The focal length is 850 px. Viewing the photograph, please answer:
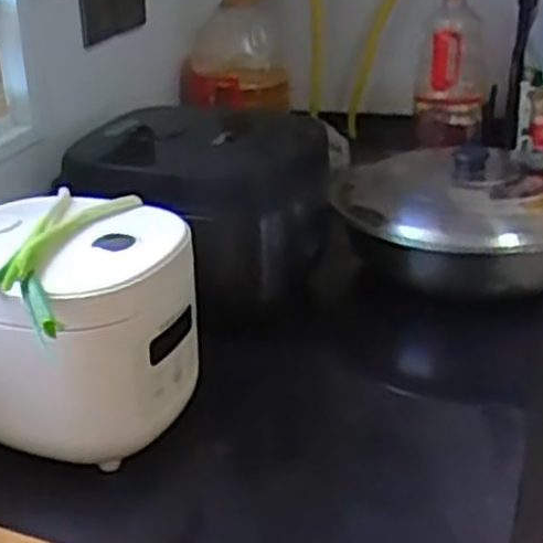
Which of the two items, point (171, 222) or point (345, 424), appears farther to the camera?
point (345, 424)

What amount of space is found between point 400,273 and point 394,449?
24.3cm

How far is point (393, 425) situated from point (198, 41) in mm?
682

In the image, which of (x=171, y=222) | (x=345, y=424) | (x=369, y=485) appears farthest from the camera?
(x=345, y=424)

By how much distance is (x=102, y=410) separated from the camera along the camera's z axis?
733 mm

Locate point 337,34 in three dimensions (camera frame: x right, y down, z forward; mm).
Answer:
(116, -442, 1630)

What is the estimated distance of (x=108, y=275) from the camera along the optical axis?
2.279ft

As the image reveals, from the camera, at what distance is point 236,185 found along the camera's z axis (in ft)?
3.03

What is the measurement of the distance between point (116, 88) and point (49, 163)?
0.620ft

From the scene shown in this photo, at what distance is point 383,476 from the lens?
36.20 inches

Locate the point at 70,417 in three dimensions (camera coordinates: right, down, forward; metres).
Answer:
(-0.177, 0.128, 0.727)

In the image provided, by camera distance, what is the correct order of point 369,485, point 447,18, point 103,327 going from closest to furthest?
point 103,327 < point 369,485 < point 447,18

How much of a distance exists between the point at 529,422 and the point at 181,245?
0.46m

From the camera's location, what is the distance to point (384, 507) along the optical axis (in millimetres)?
855

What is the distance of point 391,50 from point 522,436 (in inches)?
33.95

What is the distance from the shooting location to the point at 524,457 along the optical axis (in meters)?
0.90

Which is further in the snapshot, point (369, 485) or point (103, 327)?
point (369, 485)

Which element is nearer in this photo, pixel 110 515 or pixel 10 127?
pixel 110 515

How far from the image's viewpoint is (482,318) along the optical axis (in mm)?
1111

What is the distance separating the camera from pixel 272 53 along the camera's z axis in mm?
1347

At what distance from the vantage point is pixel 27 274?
67.1cm

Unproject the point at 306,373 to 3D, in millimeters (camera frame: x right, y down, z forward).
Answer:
(37, 119, 1006)

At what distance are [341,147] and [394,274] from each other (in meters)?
0.36
